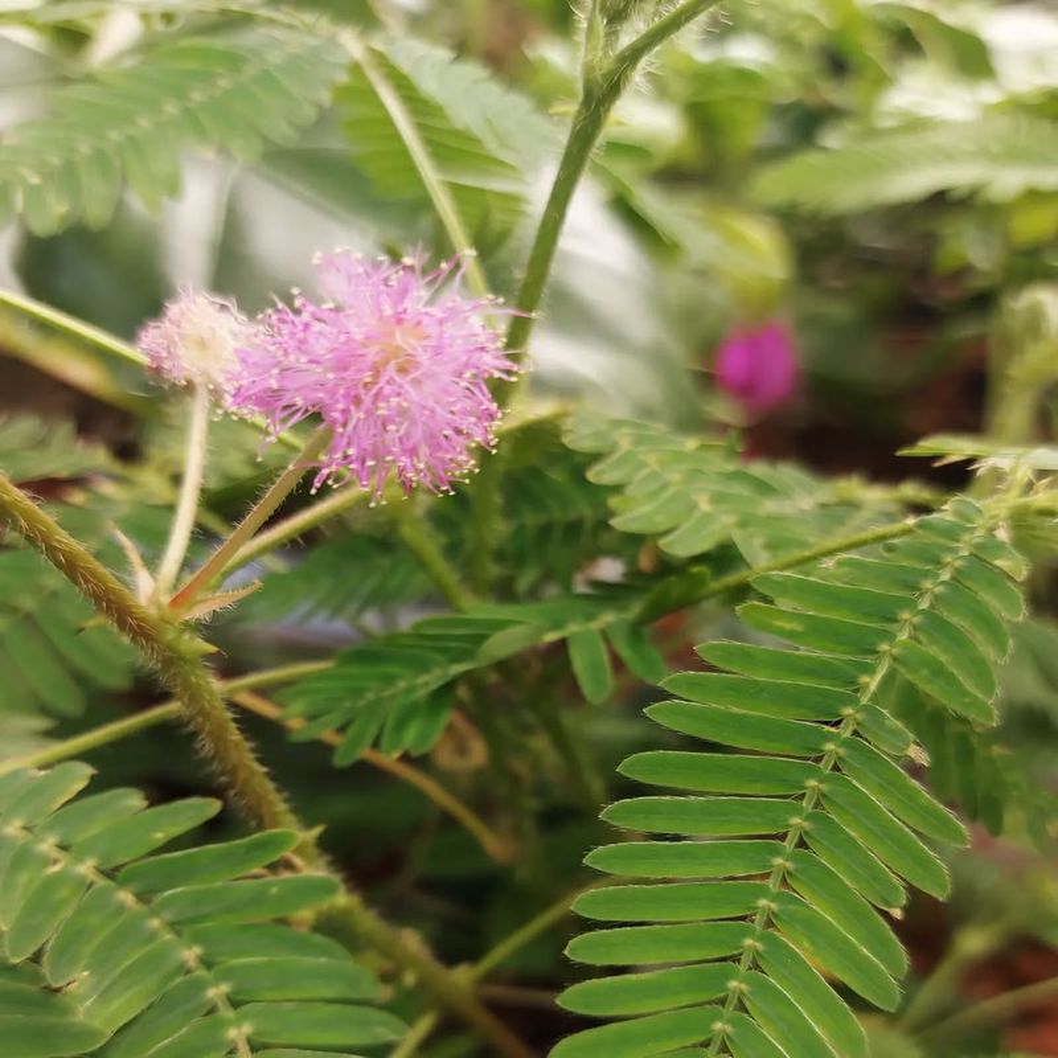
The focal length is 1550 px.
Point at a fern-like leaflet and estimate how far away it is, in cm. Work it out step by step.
Location: (448, 652)
Edge pixels: (287, 713), (628, 618)
Size in the image = √((628 - 287)² + (713 - 618)²) = 354 px
Physical size ≈ 2.6 cm
Depth = focal length · physical size / size in the image = 1550 · 2.6 / 354 = 11.4 cm
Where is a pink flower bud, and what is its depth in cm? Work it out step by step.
Location: (381, 372)
Edge pixels: (244, 345), (495, 401)
Size in the image = √((495 - 244)² + (401 - 345)²) = 257 px
Physical size ≈ 1.6 cm
Depth = focal length · physical size / size in the image = 1550 · 1.6 / 257 = 9.6 cm
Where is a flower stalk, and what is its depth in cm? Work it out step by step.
Location: (187, 493)
Edge pixels: (163, 597), (205, 388)
Size in the image = √((205 - 163)² + (597 - 388)²) = 213 px
Physical size ≈ 1.4 cm
Depth = focal length · physical size / size in the image = 1550 · 1.4 / 213 = 10.2 cm
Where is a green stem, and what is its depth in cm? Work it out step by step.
Location: (745, 577)
Edge pixels: (636, 611), (914, 524)
Size in the image = √((914 - 636)² + (611 - 524)²) = 291 px
Physical size ≈ 2.0 cm
Depth = focal length · physical size / size in the image = 1550 · 2.0 / 291 = 10.7 cm
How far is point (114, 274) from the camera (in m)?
0.157
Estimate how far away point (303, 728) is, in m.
0.114
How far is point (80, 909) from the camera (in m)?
0.091
